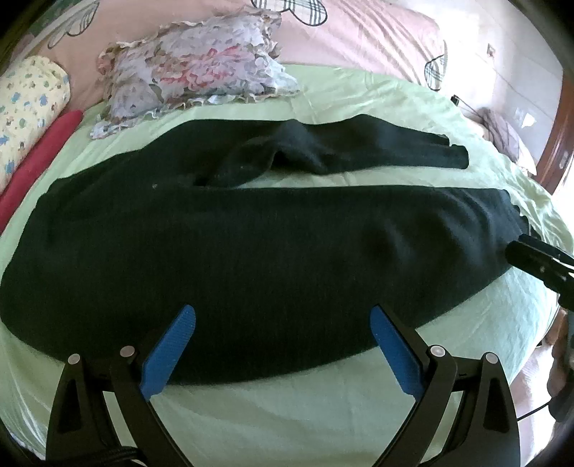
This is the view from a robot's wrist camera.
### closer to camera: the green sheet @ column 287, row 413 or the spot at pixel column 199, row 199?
Going with the green sheet @ column 287, row 413.

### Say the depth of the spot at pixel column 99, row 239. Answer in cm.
About 14.6 cm from the camera.

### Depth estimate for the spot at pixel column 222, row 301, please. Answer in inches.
About 5.1 in from the camera.

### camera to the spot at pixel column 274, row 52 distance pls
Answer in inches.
I'd estimate 15.2 in.

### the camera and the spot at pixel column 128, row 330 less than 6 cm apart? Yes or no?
No.

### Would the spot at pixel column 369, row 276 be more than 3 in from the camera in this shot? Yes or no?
Yes.

